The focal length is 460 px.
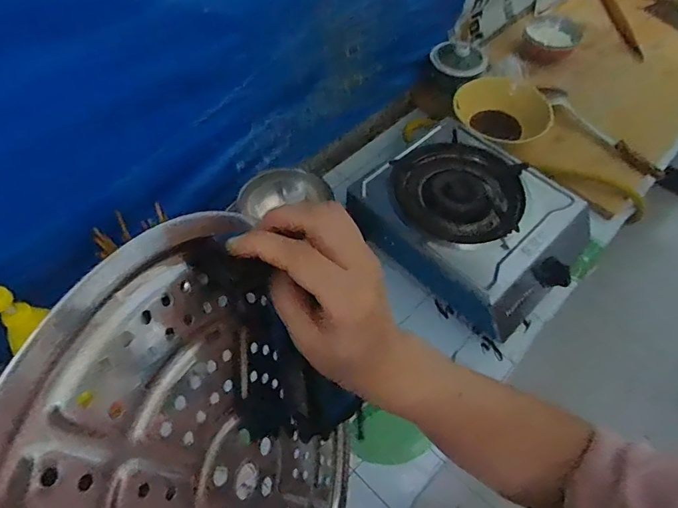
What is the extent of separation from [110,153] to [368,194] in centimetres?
40.2

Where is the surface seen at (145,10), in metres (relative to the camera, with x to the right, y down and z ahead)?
(-0.213, -0.269, 0.515)

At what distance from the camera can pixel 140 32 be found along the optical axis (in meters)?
0.530

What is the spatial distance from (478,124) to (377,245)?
390 millimetres

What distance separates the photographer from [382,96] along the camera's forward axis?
101.1 centimetres

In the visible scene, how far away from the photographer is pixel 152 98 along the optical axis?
1.926 ft

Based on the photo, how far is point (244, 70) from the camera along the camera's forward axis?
661 millimetres

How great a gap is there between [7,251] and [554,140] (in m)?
1.032

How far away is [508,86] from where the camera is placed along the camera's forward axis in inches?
38.71

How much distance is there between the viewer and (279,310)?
26.6cm

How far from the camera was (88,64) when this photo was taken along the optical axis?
52.6 centimetres

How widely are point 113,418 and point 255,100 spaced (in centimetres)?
61.3

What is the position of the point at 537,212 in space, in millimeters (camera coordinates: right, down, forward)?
(334, -70, 762)

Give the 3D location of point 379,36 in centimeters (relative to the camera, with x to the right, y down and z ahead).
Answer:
(8.0, -42.1, 88.8)

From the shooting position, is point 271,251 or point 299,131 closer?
point 271,251

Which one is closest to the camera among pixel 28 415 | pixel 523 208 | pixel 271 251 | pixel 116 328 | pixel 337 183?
pixel 28 415

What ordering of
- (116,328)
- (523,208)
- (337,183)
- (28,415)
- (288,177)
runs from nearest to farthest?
1. (28,415)
2. (116,328)
3. (288,177)
4. (523,208)
5. (337,183)

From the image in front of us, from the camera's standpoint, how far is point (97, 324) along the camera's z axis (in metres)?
0.183

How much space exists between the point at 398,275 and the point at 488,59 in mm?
596

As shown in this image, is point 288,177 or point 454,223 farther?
point 454,223

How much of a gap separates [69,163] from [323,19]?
1.435 ft

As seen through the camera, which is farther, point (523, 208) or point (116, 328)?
point (523, 208)

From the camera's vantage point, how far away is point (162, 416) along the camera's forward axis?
20.8cm
